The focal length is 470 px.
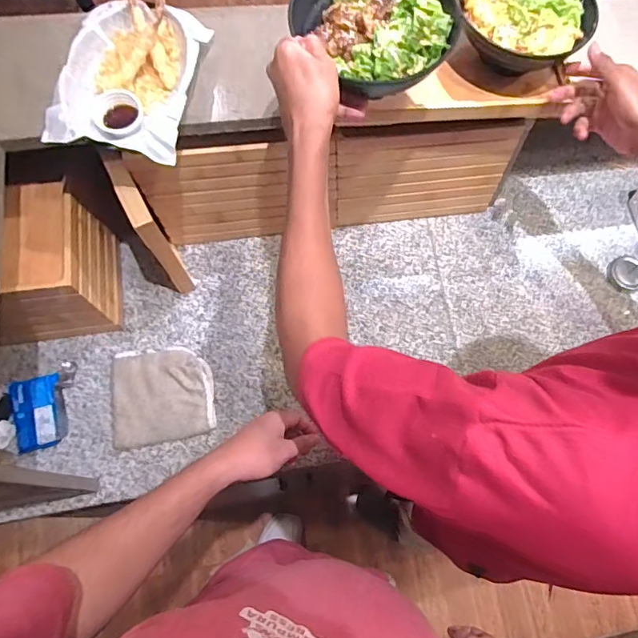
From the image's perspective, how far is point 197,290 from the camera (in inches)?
32.70

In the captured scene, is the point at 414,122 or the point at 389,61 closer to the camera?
the point at 389,61

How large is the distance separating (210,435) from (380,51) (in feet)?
1.830

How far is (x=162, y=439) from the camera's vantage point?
0.732 meters

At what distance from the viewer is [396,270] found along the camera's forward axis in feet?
2.729

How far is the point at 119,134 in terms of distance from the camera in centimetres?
62.9

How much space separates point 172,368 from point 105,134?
1.076 feet

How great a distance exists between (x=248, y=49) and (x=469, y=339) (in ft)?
1.731

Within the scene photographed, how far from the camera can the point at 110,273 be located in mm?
806

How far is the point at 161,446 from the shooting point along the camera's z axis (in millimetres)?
733

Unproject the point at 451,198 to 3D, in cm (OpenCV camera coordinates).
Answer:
(23.8, -20.8, 83.3)

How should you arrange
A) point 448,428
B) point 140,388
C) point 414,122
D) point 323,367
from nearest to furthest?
1. point 448,428
2. point 323,367
3. point 414,122
4. point 140,388

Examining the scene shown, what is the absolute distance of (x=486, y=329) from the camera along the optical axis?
77.6 centimetres

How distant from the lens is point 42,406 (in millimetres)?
763

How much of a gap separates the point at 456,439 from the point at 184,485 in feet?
1.096

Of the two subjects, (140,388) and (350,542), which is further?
(350,542)

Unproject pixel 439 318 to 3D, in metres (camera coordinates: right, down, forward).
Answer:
(0.211, 0.001, 0.790)

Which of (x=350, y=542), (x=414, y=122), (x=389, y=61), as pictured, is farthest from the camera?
(x=350, y=542)

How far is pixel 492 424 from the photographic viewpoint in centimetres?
26.9

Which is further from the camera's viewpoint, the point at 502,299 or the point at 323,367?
the point at 502,299

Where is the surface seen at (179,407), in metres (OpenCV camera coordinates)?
(-0.210, 0.140, 0.748)

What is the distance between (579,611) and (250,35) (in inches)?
66.17

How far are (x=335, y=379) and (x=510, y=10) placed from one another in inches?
21.03
